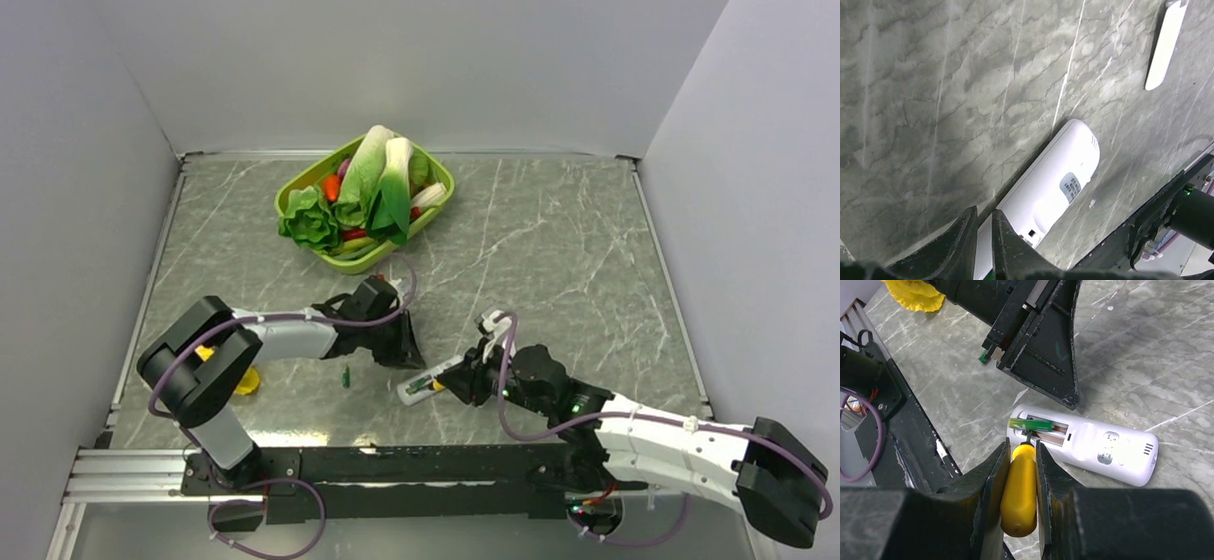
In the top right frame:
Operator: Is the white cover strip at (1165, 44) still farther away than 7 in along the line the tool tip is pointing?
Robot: No
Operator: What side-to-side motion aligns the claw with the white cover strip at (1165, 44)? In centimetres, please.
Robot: Roughly 12.2 cm to the right.
